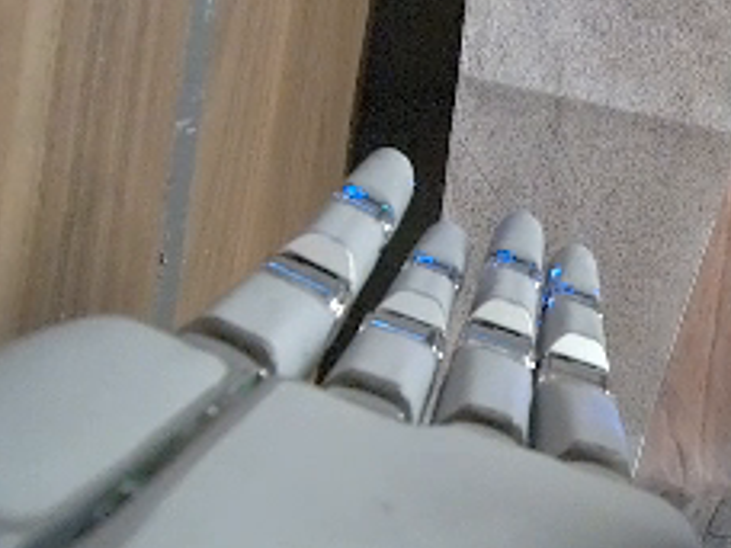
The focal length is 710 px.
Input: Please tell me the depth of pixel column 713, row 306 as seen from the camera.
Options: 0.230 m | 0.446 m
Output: 0.446 m
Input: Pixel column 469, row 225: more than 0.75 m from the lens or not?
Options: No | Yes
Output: No
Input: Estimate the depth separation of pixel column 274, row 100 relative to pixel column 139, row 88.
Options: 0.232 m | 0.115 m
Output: 0.115 m
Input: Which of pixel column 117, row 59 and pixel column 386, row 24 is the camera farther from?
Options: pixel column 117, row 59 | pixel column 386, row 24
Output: pixel column 386, row 24
